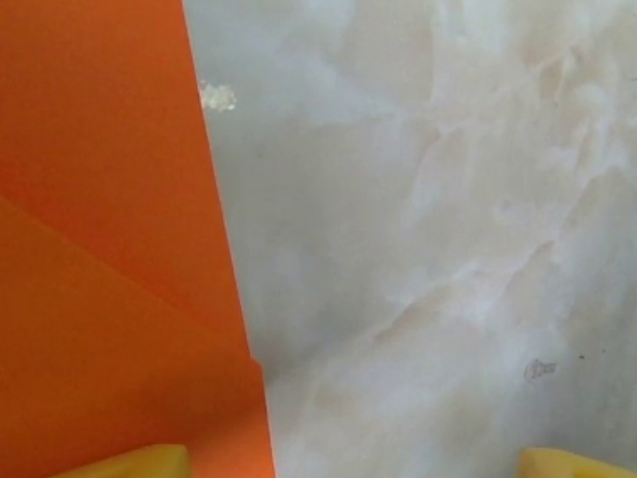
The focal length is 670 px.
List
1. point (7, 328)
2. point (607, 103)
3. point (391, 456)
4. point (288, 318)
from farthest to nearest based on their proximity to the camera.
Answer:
point (607, 103)
point (391, 456)
point (288, 318)
point (7, 328)

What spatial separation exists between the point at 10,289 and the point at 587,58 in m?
0.128

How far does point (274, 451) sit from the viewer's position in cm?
10.7

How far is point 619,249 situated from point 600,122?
37 millimetres

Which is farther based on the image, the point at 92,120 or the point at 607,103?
the point at 607,103

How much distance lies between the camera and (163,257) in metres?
0.087

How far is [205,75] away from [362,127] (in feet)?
0.097

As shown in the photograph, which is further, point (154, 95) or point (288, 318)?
point (288, 318)

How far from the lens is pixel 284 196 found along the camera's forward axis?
0.100 meters

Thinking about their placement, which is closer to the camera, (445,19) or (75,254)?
(75,254)

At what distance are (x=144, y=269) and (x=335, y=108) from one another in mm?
39

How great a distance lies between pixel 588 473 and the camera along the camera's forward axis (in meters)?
0.080

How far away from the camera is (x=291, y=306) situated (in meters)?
0.104

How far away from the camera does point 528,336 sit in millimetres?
150

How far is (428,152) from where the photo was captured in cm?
11.9

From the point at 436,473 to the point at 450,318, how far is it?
3.3cm

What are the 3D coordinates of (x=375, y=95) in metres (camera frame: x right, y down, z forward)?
(0.009, -0.023, 0.109)

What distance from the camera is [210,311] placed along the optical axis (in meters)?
0.093

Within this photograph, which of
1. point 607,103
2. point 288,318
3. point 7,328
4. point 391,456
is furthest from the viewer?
point 607,103

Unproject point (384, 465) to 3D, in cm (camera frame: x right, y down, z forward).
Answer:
(1.2, 4.3, 12.5)

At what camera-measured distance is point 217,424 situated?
9.7 cm

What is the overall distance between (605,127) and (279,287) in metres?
0.100

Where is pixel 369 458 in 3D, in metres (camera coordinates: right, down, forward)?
(0.009, 0.040, 0.122)
